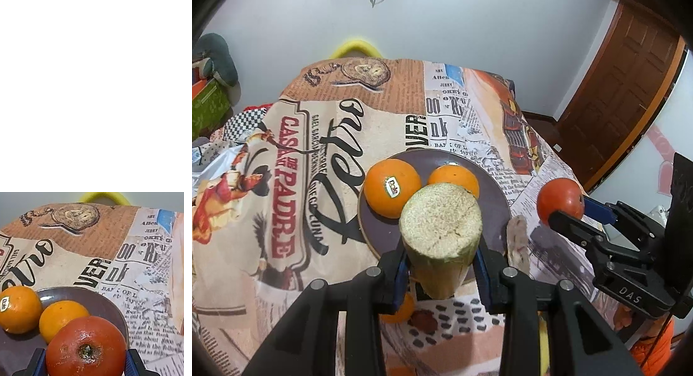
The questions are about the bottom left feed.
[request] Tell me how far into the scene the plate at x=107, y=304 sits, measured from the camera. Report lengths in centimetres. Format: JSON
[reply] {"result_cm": 28.5}
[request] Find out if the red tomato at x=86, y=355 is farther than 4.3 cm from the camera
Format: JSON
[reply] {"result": true}
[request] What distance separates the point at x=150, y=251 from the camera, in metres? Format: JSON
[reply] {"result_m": 0.418}
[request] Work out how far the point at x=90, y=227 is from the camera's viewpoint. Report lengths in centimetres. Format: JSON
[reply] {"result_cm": 50.3}
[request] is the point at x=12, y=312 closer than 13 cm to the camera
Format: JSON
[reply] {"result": false}
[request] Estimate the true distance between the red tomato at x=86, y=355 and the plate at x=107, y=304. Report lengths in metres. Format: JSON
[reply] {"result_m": 0.188}
